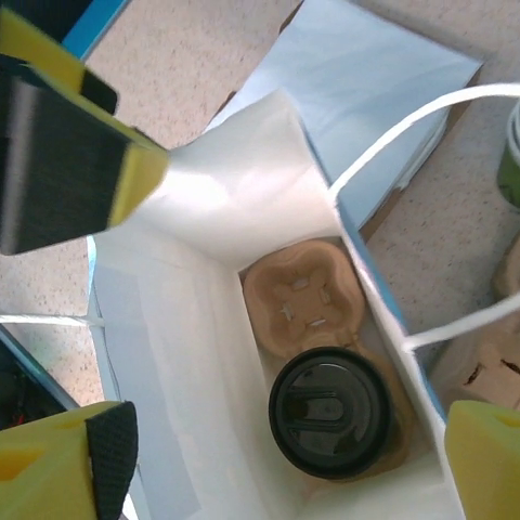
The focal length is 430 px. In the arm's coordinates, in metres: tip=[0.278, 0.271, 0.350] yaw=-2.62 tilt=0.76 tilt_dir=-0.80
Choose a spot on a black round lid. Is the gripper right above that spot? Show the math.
Black round lid: at (334, 423)
Going straight down, the gripper lands at: (357, 393)
Gap right in the picture ≈ -0.017 m
Gap up in the picture ≈ -0.019 m
Picture right, in the arm's axes = (cos(yaw), sin(yaw)) = (cos(-2.62), sin(-2.62)) = (-0.867, -0.498)
Picture up, in the arm's axes = (-sin(yaw), cos(yaw)) = (0.498, -0.867)
Move = gap right × picture right + gap up × picture up = -0.017 × (-0.867, -0.498) + (-0.019) × (0.498, -0.867) = (0.005, 0.025) m
New position = tip + move = (0.278, 0.271) + (0.005, 0.025) = (0.283, 0.296) m
Distance to move = √(0.005² + 0.025²) = 0.025 m
Lined up (within 0.02 m)? 0.025 ≥ 0.02, so no
